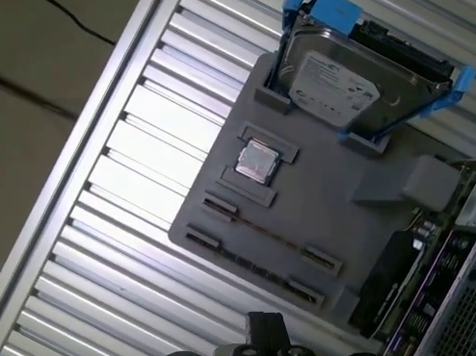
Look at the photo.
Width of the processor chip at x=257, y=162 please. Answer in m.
~0.036 metres
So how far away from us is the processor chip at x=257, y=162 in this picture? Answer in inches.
~14.1 inches
